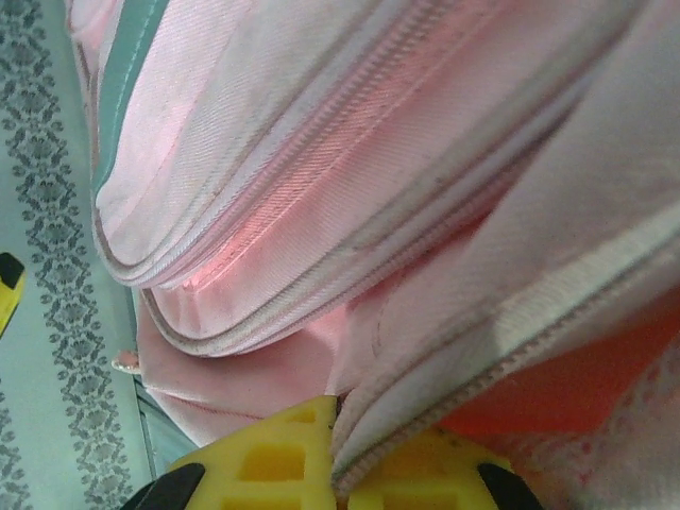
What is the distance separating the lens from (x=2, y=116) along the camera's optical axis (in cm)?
53.7

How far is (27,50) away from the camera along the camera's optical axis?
1.803ft

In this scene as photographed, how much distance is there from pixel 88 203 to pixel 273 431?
0.67 m

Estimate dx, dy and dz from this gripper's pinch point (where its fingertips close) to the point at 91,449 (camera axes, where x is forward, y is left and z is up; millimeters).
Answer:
(562, 394, -267)

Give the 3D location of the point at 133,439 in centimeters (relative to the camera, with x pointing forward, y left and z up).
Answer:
(70.4, 35.2, -30.6)

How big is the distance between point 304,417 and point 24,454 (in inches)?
28.18

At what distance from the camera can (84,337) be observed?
632 mm

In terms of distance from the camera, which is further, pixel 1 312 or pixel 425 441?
pixel 1 312

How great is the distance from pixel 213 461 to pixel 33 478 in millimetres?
736

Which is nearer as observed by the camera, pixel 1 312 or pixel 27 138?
pixel 1 312

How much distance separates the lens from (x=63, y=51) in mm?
577

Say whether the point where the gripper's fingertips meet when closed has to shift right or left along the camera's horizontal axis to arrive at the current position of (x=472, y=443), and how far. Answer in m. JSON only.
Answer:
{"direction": "right", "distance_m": 0.021}

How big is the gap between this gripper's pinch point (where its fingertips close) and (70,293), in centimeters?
65.6

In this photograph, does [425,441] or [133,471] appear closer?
[425,441]

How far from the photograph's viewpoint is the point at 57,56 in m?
0.57

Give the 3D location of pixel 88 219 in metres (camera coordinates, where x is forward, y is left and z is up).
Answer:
(0.622, 0.378, 0.060)

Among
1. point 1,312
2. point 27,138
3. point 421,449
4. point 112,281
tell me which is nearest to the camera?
point 421,449

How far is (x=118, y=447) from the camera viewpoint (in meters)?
0.69

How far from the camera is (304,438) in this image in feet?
0.23

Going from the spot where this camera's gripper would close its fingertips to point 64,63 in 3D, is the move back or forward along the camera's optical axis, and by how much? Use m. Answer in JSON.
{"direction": "forward", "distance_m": 0.486}

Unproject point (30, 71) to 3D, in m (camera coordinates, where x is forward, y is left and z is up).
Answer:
(0.554, 0.415, 0.251)

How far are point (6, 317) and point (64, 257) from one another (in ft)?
1.32

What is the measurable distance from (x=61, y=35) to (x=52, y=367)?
469 mm

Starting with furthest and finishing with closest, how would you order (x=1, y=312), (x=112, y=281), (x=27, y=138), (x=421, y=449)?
1. (x=112, y=281)
2. (x=27, y=138)
3. (x=1, y=312)
4. (x=421, y=449)

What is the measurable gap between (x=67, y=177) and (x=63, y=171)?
1.0cm

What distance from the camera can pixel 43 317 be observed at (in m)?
0.59

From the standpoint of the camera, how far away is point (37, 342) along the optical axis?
1.925 ft
